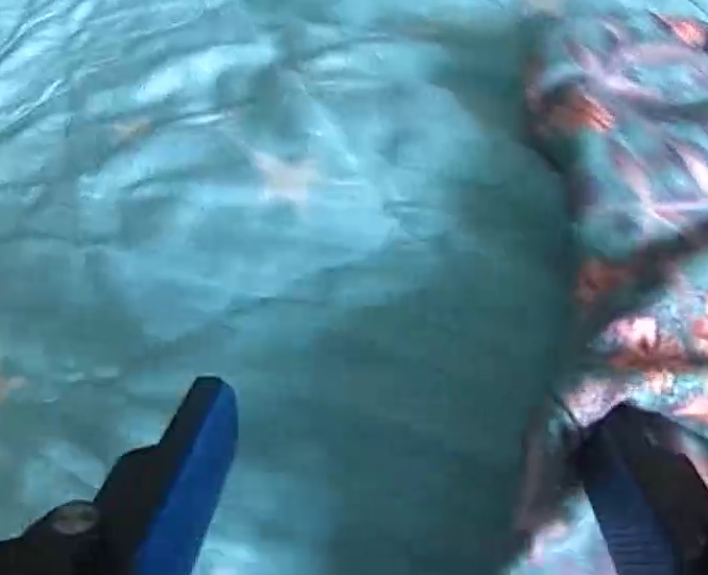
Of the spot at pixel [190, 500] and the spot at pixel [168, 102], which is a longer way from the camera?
the spot at pixel [168, 102]
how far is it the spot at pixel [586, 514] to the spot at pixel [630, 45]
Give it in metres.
0.140 m
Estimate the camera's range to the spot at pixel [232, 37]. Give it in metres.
0.248 m
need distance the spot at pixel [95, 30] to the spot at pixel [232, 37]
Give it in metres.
0.104 m
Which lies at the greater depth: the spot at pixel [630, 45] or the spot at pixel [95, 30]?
the spot at pixel [95, 30]
